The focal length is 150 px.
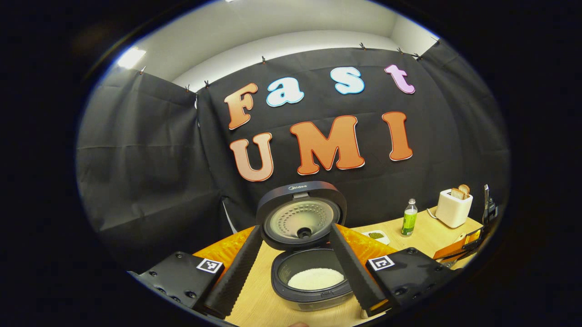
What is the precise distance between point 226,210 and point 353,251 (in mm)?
1156

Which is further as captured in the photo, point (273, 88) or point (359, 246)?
point (273, 88)

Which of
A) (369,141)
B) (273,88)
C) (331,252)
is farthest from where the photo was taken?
(273,88)

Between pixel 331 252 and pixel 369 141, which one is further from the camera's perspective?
pixel 369 141

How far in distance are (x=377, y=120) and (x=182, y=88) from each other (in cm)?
140.7

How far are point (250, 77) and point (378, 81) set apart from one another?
33.67 inches

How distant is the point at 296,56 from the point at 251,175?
3.205ft

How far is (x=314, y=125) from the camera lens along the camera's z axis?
0.725 metres

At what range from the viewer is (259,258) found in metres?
0.529

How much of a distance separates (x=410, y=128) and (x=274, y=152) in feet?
2.649

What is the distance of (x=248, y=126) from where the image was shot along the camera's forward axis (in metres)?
0.853

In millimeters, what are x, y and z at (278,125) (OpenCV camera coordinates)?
(-79, -252, 793)

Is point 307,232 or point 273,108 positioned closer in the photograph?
point 307,232

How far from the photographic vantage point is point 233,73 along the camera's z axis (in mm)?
874

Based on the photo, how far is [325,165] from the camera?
0.726 meters

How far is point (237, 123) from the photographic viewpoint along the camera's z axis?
0.866m

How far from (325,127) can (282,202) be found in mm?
550

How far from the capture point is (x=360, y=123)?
26.18 inches

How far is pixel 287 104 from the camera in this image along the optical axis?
0.776 metres

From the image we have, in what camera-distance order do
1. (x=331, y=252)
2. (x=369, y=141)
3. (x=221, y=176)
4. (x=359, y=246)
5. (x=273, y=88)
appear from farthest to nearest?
(x=221, y=176), (x=273, y=88), (x=369, y=141), (x=331, y=252), (x=359, y=246)

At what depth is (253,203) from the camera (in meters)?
0.948

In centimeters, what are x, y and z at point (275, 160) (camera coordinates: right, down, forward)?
(-9.4, -2.7, 81.5)

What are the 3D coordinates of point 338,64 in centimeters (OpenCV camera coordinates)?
(28.9, -71.3, 67.1)
